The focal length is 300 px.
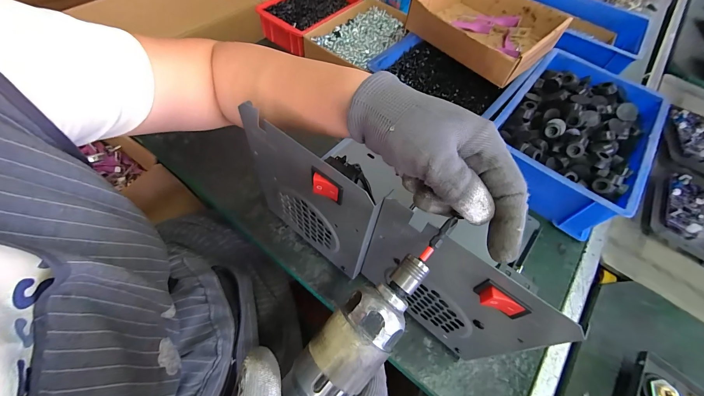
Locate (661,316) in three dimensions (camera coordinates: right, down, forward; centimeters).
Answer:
(39.4, 15.1, 37.8)

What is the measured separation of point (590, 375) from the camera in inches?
13.34

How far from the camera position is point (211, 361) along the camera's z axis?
1.104 ft

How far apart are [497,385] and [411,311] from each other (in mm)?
124

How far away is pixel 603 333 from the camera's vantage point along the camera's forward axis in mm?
363

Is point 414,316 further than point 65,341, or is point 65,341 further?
point 414,316

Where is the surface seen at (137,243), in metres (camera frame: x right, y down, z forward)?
(-0.183, 0.039, 0.254)

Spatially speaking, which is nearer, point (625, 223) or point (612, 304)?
point (612, 304)

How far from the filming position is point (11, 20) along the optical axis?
18.7 centimetres

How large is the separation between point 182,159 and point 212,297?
8.47 inches

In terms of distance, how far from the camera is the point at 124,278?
0.219 m

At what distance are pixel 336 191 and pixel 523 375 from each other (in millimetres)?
308

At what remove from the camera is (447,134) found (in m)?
0.176

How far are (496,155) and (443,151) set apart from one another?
1.38 inches

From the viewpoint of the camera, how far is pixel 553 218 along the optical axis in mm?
437

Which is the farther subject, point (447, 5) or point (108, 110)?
point (447, 5)

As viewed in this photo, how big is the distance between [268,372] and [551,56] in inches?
25.56

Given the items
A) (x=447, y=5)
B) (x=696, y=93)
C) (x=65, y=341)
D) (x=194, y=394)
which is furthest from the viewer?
(x=696, y=93)

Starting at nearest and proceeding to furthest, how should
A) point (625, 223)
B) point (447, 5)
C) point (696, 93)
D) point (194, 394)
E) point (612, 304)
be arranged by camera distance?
point (194, 394) < point (612, 304) < point (625, 223) < point (447, 5) < point (696, 93)

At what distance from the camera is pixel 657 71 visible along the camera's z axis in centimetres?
68.8

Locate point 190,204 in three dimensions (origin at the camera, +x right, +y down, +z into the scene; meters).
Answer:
(-0.345, 0.015, 0.633)

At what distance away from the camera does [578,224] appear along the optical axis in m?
0.413

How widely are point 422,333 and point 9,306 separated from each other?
34.6cm
